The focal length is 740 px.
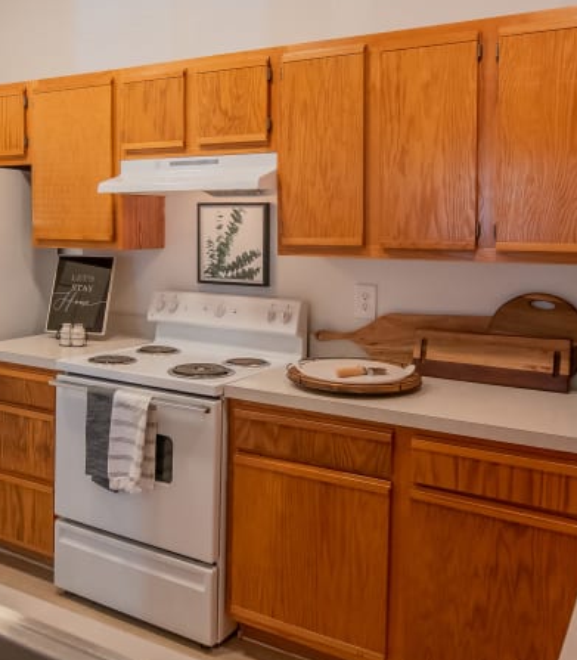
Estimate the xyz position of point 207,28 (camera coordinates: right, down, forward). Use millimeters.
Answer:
(-358, -1331, 3164)

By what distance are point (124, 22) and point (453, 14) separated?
1.59m

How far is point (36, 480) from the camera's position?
3075 millimetres

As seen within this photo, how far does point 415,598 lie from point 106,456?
3.70 ft

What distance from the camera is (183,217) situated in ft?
10.9

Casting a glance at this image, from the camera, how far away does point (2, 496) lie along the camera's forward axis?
126 inches

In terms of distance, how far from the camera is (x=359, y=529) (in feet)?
7.67

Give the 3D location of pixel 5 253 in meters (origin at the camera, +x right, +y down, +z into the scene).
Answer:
(-1.33, -0.36, 3.39)

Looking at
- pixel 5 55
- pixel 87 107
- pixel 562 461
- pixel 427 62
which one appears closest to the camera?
pixel 562 461

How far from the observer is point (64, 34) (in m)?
3.57

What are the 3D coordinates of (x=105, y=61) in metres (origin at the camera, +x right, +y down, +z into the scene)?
(-0.88, -1.30, 3.45)

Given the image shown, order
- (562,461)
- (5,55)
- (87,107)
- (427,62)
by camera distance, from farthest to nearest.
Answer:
(5,55), (87,107), (427,62), (562,461)

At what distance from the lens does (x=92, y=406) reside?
267 centimetres

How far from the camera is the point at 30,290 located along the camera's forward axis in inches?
140

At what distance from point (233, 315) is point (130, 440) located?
783 mm

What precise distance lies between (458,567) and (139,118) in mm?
2030

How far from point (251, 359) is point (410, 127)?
1082 mm

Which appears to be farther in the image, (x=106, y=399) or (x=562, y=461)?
(x=106, y=399)

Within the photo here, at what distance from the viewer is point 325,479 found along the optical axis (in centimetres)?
237

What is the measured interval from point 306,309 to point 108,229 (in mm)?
924

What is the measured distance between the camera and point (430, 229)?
2431 millimetres

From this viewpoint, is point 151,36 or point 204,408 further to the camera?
point 151,36

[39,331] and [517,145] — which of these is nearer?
[517,145]
